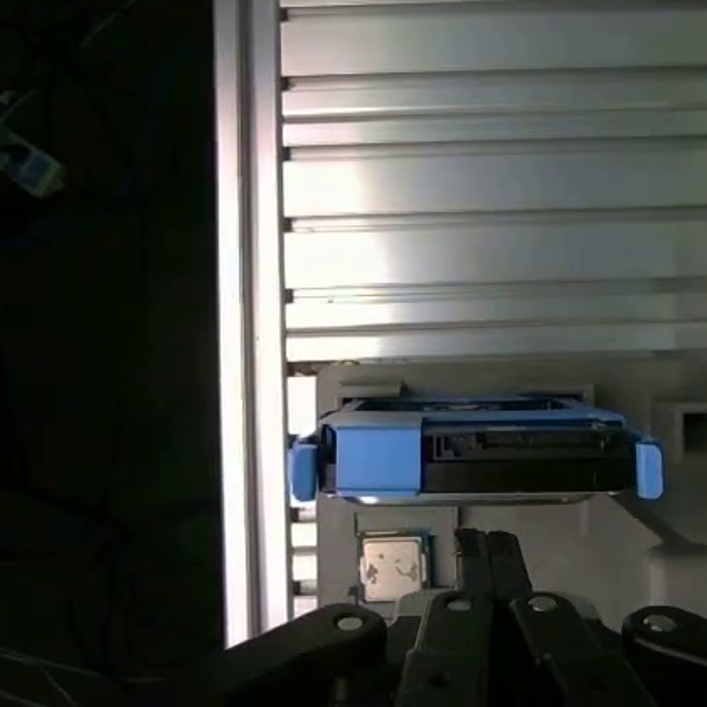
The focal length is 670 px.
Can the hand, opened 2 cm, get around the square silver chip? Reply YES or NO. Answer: NO
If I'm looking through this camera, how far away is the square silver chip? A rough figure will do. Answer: 34 cm.
